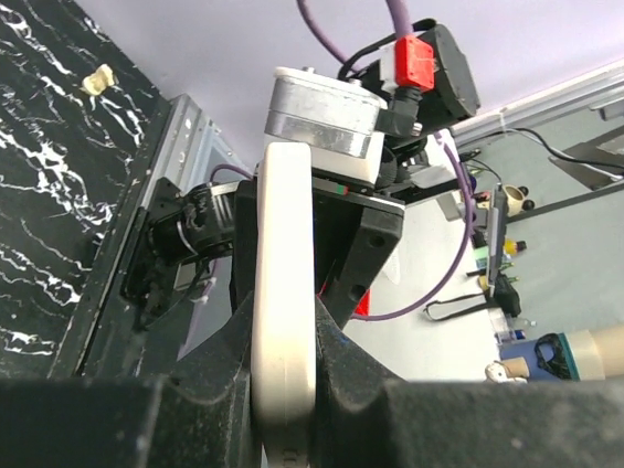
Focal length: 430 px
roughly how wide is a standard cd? about 12 cm
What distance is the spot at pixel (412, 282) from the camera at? 260.0 cm
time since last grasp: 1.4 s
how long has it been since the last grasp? 1.4 s
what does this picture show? a close-up, tilted view of robot gear next to a black and white marbled surface in what looks like a workspace.
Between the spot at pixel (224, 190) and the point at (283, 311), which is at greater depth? The spot at pixel (224, 190)
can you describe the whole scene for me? the view is tilted, with a long pale bar standing up in the middle in front of dark gripper parts and another robot arm with purple cables. a black surface with white marble-like veins is on the left, with a small yellowish piece on it. on the right there's a pale surface and a cluttered area with assorted items in the background.
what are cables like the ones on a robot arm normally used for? carrying power or signals
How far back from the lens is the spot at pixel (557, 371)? 210.7 cm
